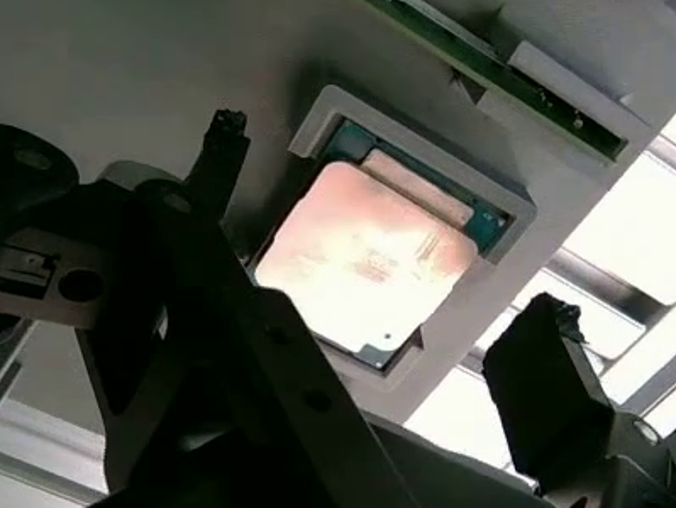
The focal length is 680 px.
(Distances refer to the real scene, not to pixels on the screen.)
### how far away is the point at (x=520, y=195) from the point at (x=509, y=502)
It's about 0.088 metres.

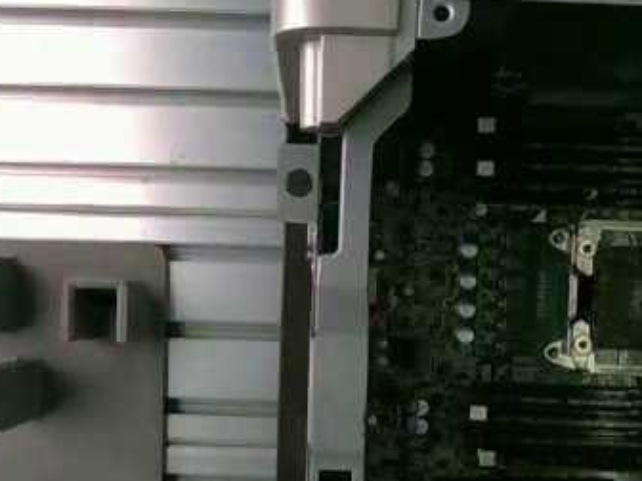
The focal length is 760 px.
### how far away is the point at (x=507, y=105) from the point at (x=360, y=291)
It's about 0.176 metres.

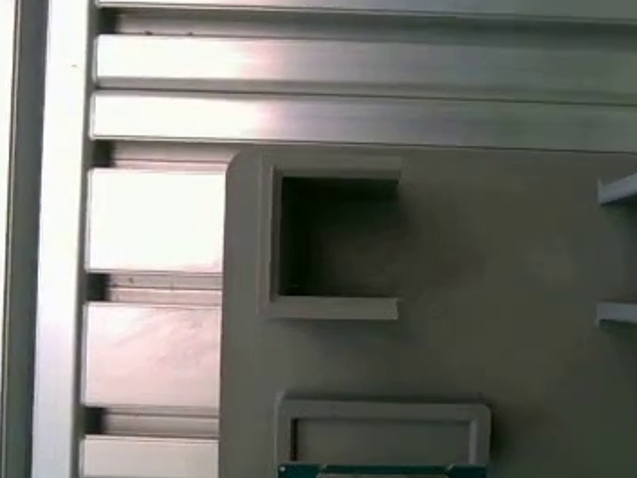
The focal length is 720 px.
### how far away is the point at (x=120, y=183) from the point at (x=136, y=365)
It's about 0.055 metres.

